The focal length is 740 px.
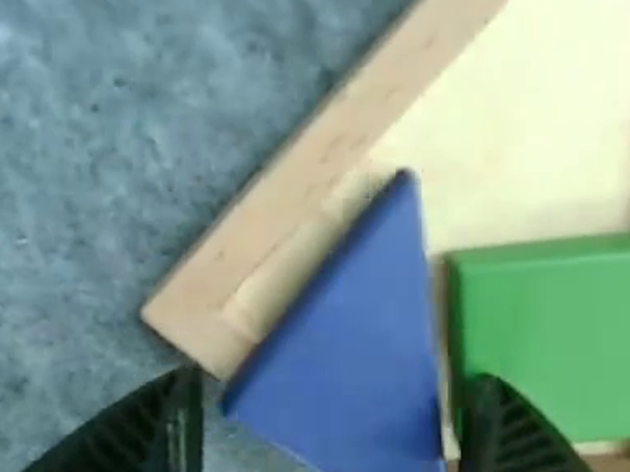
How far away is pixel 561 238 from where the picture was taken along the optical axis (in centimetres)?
12.5

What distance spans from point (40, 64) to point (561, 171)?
0.276 ft

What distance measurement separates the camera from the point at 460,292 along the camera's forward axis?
119 mm

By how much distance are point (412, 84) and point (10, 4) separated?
62 mm

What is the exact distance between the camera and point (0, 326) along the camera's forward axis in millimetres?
127

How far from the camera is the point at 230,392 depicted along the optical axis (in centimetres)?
11.7

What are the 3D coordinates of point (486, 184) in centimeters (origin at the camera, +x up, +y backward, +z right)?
(0.8, -12.2, 2.7)

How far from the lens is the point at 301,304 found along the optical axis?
0.381 ft

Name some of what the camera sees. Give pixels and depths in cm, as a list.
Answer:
- blue triangle (348, 351): 11.6 cm
- green square (566, 333): 12.2 cm

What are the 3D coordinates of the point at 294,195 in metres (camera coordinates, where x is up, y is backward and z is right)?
(0.006, -0.114, -0.003)

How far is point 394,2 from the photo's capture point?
0.377 feet

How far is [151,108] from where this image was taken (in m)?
0.117

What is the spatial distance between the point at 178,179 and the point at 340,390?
4.3cm

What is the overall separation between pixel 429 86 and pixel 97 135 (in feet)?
0.172

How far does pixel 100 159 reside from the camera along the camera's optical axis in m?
0.119
